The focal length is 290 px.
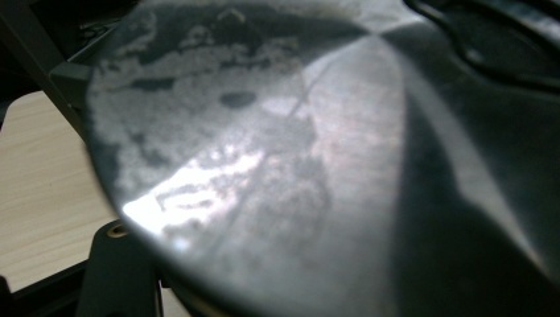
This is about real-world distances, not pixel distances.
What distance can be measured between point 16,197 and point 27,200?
11 mm

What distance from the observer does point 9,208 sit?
0.241 meters

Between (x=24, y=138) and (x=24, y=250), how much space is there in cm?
14.2

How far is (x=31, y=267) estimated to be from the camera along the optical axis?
20.9cm

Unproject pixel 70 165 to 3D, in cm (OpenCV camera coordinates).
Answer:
(-20.1, 0.7, 27.3)

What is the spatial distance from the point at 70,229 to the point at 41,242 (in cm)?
2.0

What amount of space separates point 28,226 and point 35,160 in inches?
3.11

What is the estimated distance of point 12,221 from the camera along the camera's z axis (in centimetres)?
23.3

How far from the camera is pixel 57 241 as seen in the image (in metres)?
0.222

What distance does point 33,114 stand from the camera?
12.77 inches

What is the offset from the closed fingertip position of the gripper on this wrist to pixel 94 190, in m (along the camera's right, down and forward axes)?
(-0.175, 0.021, 0.140)

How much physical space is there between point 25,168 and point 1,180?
1.9 cm

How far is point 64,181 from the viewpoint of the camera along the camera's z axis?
10.23 inches

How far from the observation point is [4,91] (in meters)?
1.296

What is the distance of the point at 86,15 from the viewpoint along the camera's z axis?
6.127ft

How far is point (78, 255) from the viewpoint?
0.216m

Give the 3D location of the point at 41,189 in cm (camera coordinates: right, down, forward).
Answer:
(-21.3, 2.7, 25.4)

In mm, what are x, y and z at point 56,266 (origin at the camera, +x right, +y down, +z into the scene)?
(-166, 79, 210)

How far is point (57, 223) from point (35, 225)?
17 mm
